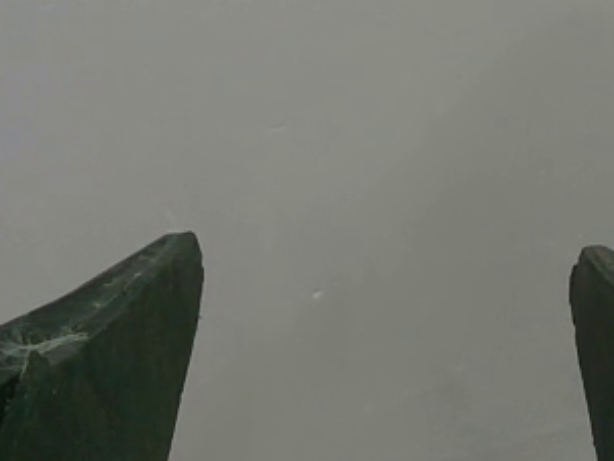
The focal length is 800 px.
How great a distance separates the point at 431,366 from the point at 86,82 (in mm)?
256

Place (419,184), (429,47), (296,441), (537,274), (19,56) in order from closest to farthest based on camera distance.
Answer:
1. (19,56)
2. (429,47)
3. (419,184)
4. (537,274)
5. (296,441)

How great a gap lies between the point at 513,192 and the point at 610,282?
1.048 feet

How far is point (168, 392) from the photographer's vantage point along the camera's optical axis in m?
0.136

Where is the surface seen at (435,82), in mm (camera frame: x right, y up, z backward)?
(65, 74, -393)

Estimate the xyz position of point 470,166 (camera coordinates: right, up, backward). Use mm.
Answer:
(87, 34, -419)

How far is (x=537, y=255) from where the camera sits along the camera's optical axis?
456 millimetres

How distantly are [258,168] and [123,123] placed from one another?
0.221ft

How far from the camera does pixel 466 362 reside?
0.486m

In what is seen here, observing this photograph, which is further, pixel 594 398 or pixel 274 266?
pixel 274 266

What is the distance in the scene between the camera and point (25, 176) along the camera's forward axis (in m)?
0.384

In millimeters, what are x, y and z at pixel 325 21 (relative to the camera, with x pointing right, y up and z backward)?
(9, 98, -369)

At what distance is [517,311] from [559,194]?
0.258 ft

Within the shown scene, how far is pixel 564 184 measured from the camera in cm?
43.5

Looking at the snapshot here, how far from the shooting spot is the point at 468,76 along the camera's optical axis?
394 millimetres

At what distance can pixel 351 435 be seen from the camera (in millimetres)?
499

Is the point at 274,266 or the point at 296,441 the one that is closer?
the point at 274,266

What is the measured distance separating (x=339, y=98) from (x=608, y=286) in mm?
280

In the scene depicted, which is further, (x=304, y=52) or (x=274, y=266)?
(x=274, y=266)

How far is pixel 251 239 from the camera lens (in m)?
0.420

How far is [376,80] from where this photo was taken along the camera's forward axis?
0.387 meters

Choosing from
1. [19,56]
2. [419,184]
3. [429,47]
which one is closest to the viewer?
[19,56]

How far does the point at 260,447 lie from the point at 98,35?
26.0 cm
